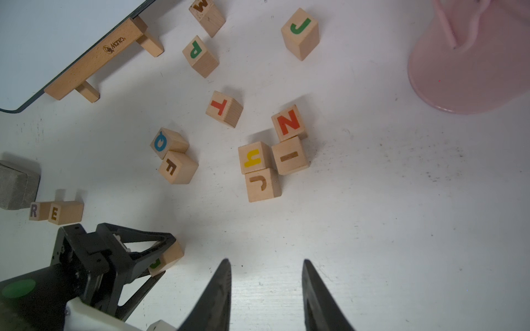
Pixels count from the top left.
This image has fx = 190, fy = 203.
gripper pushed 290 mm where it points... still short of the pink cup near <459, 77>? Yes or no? No.
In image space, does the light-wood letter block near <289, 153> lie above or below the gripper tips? Above.
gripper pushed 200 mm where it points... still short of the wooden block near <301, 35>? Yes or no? No.
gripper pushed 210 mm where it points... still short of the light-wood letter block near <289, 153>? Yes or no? No.
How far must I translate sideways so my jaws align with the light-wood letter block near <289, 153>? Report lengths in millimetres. Right by 22 mm.
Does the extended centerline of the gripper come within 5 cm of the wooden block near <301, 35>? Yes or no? No.
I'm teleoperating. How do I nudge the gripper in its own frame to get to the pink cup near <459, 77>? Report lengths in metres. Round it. Right by 0.17 m, then up by 0.08 m, then forward by 0.12 m.
